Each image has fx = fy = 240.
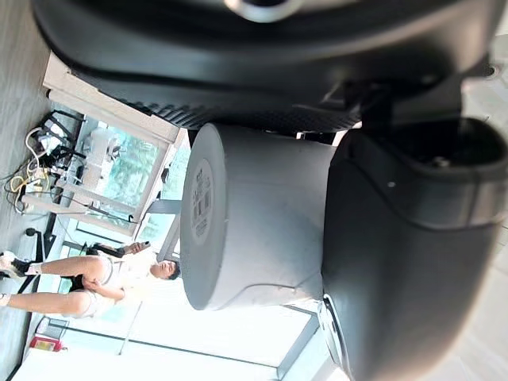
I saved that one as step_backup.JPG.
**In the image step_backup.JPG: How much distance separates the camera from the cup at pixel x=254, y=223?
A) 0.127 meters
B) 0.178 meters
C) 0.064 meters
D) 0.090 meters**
C

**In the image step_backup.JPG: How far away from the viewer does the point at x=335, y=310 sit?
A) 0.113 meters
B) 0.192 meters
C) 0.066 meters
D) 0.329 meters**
C

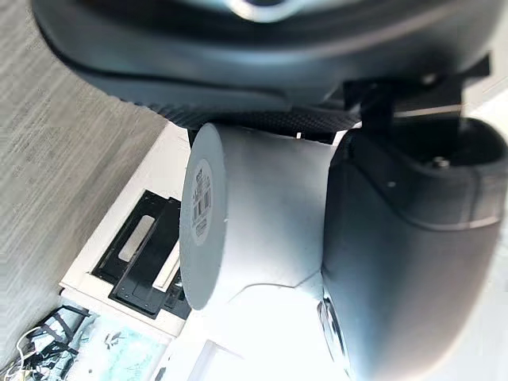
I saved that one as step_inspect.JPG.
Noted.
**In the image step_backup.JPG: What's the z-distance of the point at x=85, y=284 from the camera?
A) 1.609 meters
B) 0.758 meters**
A

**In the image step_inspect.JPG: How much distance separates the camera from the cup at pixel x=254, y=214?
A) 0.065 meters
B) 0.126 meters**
A

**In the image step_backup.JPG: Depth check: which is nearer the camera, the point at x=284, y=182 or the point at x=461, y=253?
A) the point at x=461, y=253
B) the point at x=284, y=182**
A

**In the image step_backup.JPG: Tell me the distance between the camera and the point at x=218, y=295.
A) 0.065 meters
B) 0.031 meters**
A

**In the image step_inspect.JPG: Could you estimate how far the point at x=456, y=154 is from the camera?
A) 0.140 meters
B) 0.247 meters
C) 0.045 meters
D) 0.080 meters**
C

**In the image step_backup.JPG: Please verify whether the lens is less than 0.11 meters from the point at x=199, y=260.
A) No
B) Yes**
B

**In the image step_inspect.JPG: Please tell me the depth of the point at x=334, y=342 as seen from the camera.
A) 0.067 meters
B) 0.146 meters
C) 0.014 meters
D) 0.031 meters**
A

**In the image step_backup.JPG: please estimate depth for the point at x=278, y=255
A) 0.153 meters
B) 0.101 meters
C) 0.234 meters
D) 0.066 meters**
D

